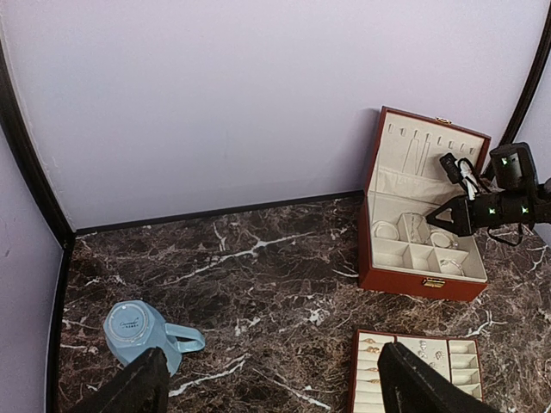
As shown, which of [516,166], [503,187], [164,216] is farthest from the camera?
[164,216]

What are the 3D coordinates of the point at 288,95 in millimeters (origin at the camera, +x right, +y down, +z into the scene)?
(34, -184, 465)

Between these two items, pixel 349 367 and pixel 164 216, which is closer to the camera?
pixel 349 367

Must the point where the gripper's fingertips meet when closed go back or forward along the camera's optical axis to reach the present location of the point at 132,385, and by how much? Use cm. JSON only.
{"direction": "back", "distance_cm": 2.7}

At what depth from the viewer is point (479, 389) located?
11.71 inches

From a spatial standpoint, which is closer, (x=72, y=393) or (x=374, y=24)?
(x=72, y=393)

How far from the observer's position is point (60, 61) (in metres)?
0.320

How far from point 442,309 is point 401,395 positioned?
1.480 feet

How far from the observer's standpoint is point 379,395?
308 mm

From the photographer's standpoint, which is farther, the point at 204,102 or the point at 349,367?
the point at 204,102

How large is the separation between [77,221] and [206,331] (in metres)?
0.361

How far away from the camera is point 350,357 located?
370 mm

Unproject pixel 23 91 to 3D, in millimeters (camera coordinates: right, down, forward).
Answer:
(-380, -180, 324)

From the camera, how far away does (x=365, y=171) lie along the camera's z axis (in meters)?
0.631

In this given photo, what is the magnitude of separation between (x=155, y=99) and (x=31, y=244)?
0.329 meters

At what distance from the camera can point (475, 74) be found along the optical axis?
51.5 cm

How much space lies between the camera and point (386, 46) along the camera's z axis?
1.427 ft

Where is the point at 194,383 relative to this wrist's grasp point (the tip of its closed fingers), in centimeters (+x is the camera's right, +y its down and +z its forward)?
(-9.9, 17.6, 23.9)

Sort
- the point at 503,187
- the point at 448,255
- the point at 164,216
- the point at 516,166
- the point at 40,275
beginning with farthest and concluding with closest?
the point at 164,216, the point at 448,255, the point at 40,275, the point at 503,187, the point at 516,166

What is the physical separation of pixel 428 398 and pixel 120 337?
30.0 cm

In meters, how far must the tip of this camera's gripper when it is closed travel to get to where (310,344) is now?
0.329

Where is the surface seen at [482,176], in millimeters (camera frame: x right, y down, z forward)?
(683, -98, 767)

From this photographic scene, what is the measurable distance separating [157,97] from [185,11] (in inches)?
5.44

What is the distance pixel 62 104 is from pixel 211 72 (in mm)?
243

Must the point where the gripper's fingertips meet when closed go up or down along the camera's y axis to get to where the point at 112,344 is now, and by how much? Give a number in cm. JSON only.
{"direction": "down", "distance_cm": 9.3}

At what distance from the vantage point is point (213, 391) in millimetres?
327

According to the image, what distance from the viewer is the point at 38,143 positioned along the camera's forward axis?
387 millimetres
